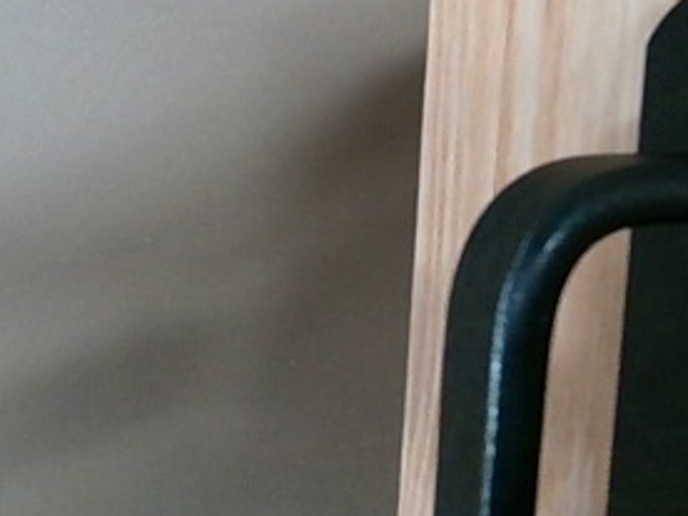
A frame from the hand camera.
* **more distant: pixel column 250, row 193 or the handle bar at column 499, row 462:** pixel column 250, row 193
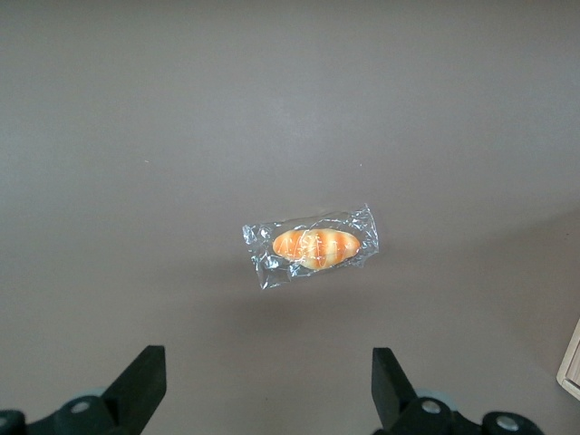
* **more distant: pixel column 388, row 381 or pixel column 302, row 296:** pixel column 302, row 296
